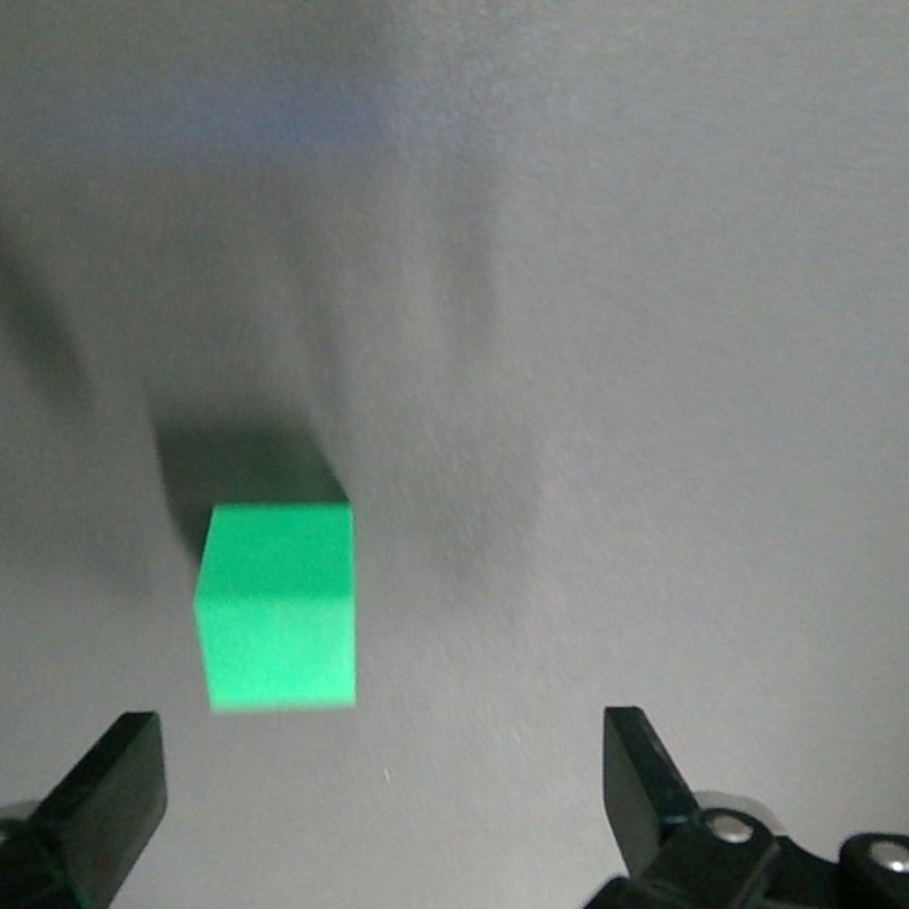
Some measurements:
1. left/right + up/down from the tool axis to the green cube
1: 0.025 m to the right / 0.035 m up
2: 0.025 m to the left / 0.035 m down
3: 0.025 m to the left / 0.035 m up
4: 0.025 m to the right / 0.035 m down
3
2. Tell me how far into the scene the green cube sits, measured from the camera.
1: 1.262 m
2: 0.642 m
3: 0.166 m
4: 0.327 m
3
